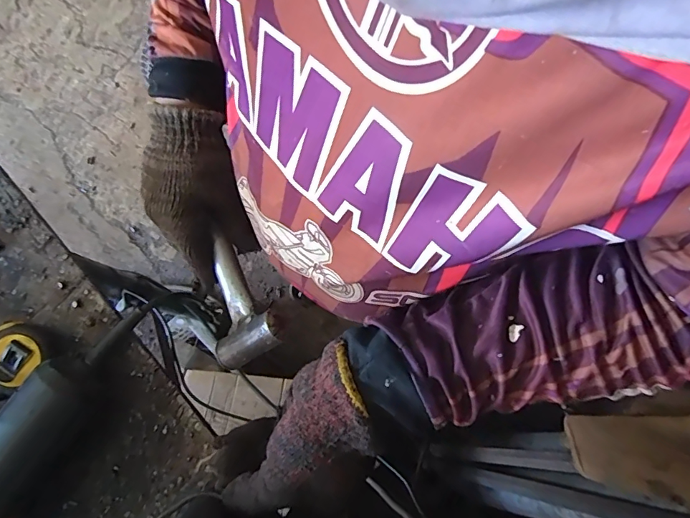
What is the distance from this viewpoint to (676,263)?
22.2 cm

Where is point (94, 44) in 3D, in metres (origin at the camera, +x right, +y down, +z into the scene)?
(-0.858, -0.734, 1.473)

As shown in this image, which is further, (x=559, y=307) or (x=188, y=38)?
(x=188, y=38)

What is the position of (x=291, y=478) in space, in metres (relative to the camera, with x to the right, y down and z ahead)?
(-0.033, 0.134, 0.267)

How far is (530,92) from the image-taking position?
6.16 inches

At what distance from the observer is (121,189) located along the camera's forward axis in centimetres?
134.7

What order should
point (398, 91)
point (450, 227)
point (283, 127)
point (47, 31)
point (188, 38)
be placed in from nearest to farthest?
point (398, 91)
point (450, 227)
point (283, 127)
point (188, 38)
point (47, 31)

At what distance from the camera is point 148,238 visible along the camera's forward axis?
130.7 cm

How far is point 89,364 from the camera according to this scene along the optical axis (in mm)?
344

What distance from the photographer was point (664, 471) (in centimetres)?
55.8

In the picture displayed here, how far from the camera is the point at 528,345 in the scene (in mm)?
259

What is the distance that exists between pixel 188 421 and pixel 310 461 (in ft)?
0.480

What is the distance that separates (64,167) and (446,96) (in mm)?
1524

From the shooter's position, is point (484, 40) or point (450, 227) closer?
point (484, 40)

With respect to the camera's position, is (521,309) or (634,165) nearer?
(634,165)

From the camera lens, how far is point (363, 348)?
0.920 feet

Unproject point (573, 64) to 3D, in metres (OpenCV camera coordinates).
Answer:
(0.071, -0.061, 0.144)

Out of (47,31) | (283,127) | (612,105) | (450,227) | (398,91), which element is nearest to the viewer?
(612,105)

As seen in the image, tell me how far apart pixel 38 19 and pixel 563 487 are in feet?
6.612

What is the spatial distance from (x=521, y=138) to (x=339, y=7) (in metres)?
0.094

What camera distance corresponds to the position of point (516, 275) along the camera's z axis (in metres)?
0.281

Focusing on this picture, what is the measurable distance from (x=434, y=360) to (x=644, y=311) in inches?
4.43

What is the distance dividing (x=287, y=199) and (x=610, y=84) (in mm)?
189
